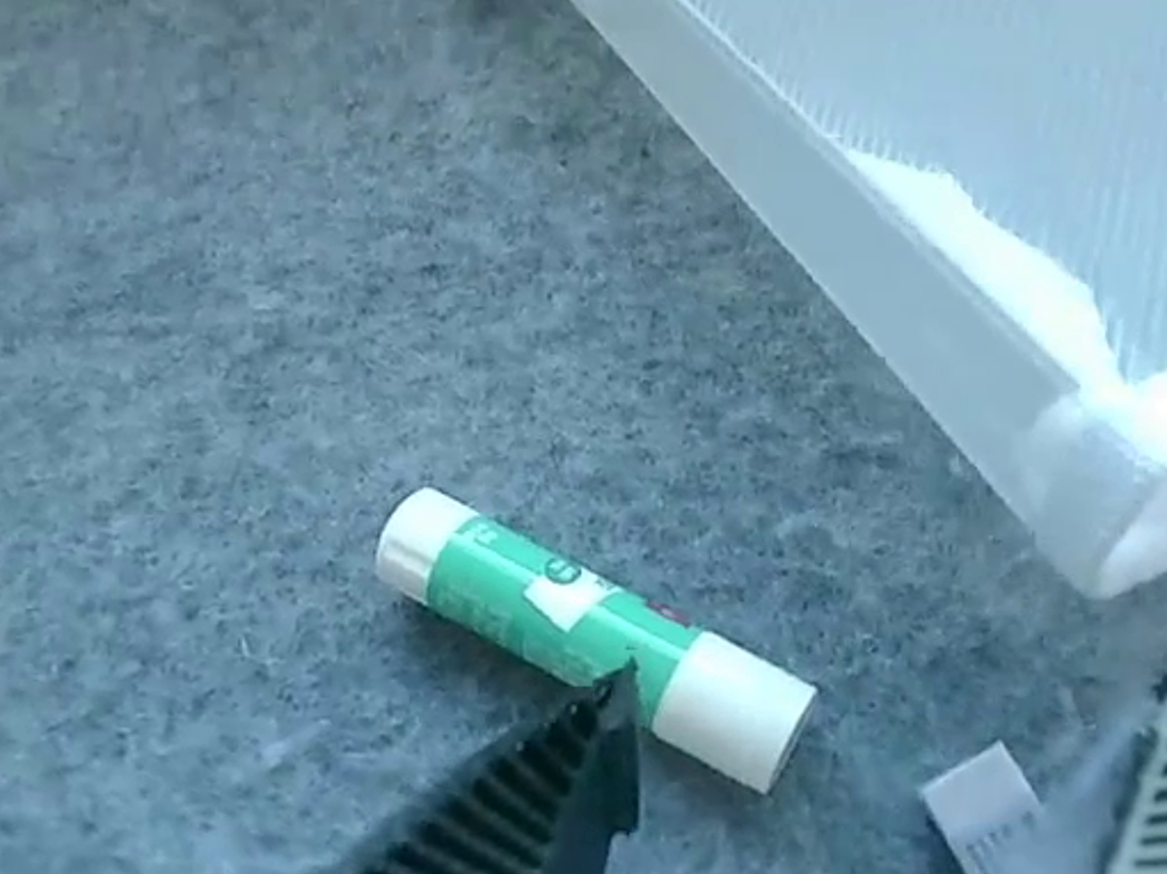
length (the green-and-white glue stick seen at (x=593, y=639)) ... 3.3 in
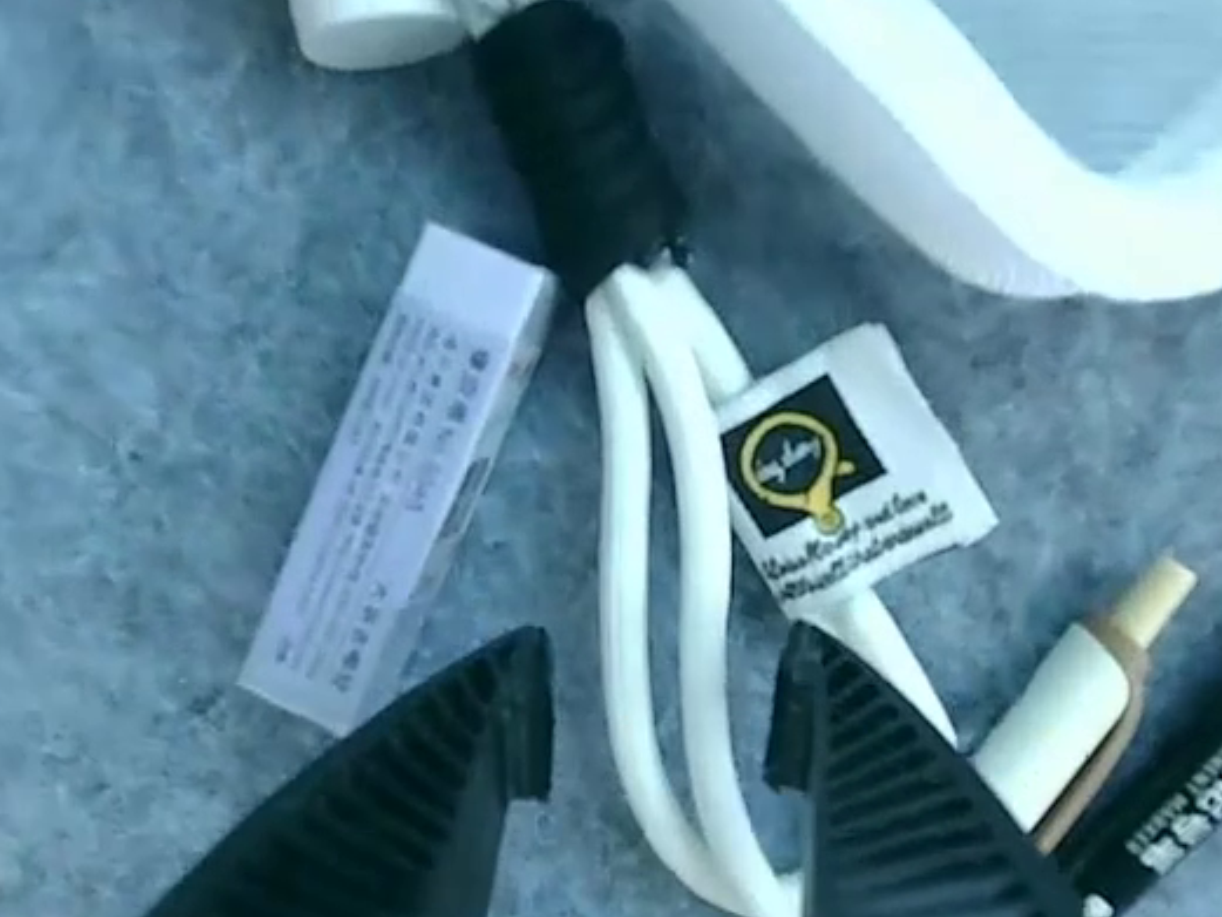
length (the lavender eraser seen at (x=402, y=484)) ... 2.3 in
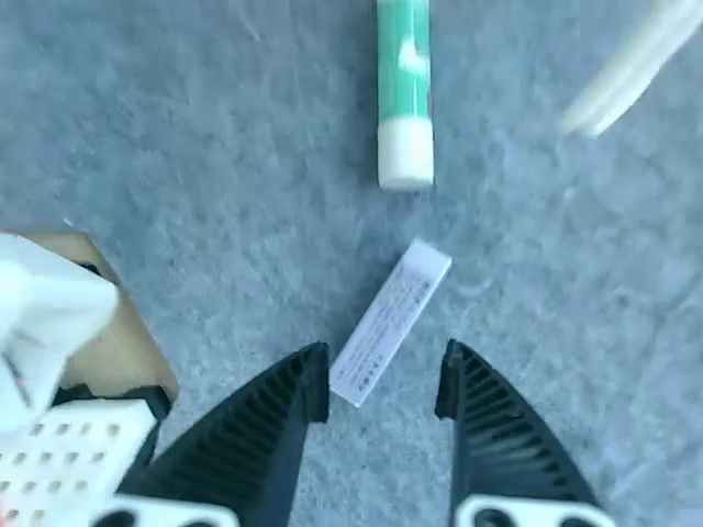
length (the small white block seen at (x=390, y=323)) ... 2.3 in
